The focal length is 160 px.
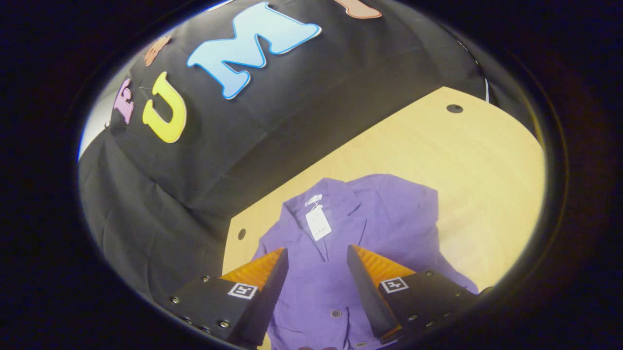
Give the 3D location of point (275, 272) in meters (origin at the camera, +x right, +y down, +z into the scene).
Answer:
(-0.027, 0.081, 0.092)

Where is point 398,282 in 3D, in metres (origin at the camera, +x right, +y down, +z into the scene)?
(0.051, 0.072, 0.059)

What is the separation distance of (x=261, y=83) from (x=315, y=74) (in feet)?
0.487

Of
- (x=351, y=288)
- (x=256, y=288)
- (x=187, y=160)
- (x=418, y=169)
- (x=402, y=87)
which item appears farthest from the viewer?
(x=187, y=160)

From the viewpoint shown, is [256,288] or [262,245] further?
[262,245]

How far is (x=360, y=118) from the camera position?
17.55 inches

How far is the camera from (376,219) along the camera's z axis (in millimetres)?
257

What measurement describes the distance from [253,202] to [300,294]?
57.2 centimetres

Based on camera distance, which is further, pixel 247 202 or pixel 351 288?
pixel 247 202

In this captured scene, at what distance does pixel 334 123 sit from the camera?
0.452 meters

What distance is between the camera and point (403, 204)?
215mm

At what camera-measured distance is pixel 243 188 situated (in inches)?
24.92

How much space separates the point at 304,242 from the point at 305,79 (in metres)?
0.463

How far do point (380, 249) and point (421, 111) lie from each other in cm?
49.0

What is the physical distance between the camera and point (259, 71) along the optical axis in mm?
319

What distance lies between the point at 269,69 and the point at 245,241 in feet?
2.023

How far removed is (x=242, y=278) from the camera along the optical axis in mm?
77

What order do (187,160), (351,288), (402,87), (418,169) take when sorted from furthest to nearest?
(187,160) > (402,87) > (418,169) > (351,288)

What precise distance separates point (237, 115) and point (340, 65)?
0.347m

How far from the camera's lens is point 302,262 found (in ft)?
0.852

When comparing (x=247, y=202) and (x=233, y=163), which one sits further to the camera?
(x=247, y=202)

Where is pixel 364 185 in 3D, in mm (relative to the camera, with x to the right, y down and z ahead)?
(116, 27, 326)

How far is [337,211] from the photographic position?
0.326 metres
